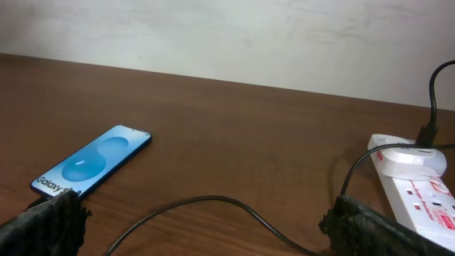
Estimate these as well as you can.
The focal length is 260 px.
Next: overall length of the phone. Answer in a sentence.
Taking its longest dimension, the phone measures about 15.6 centimetres.
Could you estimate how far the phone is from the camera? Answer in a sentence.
The phone appears at a camera distance of 34.7 centimetres.
